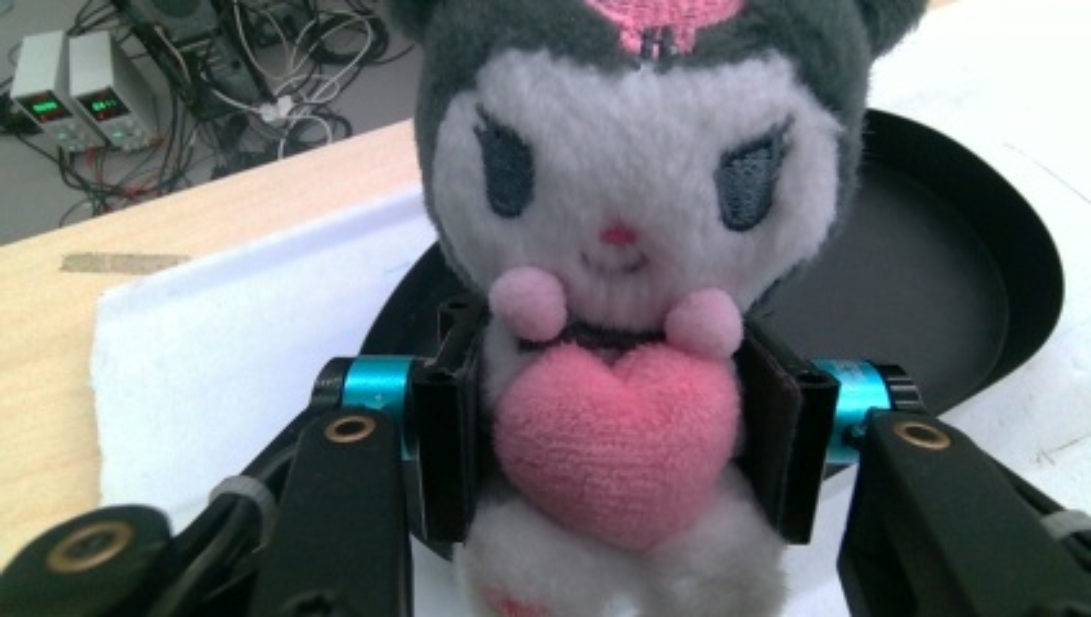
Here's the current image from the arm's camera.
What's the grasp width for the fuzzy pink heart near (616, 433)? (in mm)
approximately 30 millimetres

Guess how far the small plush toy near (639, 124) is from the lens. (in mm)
approximately 58 millimetres

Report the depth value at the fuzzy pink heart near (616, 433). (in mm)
approximately 68 millimetres

